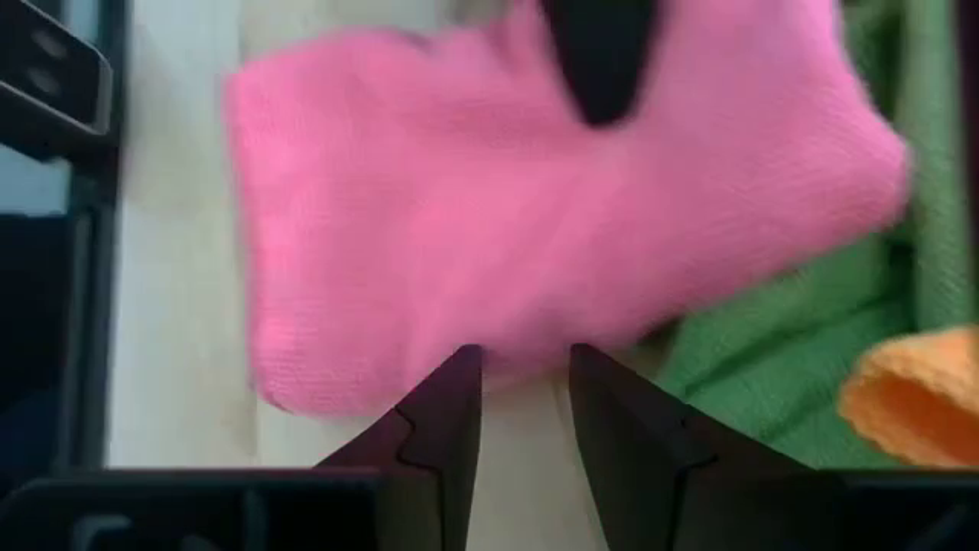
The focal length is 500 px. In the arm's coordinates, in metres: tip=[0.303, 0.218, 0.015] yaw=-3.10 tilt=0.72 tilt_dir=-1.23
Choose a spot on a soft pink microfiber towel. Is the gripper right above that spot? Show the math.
Soft pink microfiber towel: at (464, 221)
Spot straight below the gripper: (544, 373)
Gap right in the image ≈ -0.019 m
Gap up in the image ≈ 0.041 m
Image right, in the arm's axes = (cos(yaw), sin(yaw)) = (cos(-3.10), sin(-3.10)) = (-0.999, -0.042)
Image up, in the arm's axes = (-sin(yaw), cos(yaw)) = (0.042, -0.999)
Move = gap right × image right + gap up × image up = -0.019 × (-0.999, -0.042) + 0.041 × (0.042, -0.999) = (0.021, -0.040) m
New position = tip + move = (0.303, 0.218) + (0.021, -0.040) = (0.324, 0.178) m
Distance to move = √(0.021² + (-0.040)²) = 0.045 m
Lined up (within 0.02 m)? 0.045 ≥ 0.02, so no
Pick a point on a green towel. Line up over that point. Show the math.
Green towel: at (767, 352)
Spot straight below the gripper: (544, 373)
Gap right in the image ≈ 0.051 m
Gap up in the image ≈ 0.004 m
Image right, in the arm's axes = (cos(yaw), sin(yaw)) = (cos(-3.10), sin(-3.10)) = (-0.999, -0.042)
Image up, in the arm's axes = (-sin(yaw), cos(yaw)) = (0.042, -0.999)
Move = gap right × image right + gap up × image up = 0.051 × (-0.999, -0.042) + 0.004 × (0.042, -0.999) = (-0.051, -0.006) m
New position = tip + move = (0.303, 0.218) + (-0.051, -0.006) = (0.252, 0.212) m
Distance to move = √((-0.051)² + (-0.006)²) = 0.051 m
Lined up before the move (within 0.02 m)? 0.051 ≥ 0.02, so no
